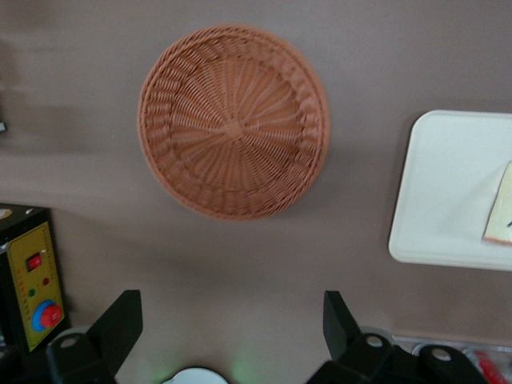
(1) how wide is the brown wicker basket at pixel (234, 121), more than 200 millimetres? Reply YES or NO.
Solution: YES
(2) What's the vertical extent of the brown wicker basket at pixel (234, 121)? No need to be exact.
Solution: 53 millimetres
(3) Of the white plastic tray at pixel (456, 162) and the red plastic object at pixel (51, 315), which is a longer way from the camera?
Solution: the red plastic object
